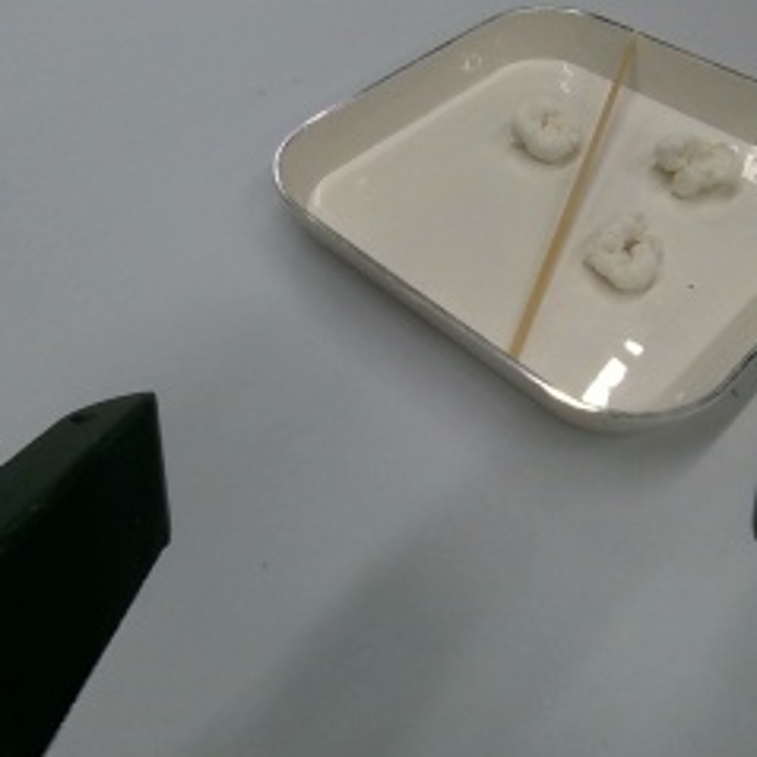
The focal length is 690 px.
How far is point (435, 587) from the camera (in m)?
0.15
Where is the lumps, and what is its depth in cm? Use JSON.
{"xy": [628, 251], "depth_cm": 20.0}
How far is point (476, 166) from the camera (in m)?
0.23
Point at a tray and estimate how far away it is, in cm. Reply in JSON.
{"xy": [736, 372], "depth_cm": 16.2}
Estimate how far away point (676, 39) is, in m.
0.28
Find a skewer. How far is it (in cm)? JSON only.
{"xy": [574, 197], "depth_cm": 22.2}
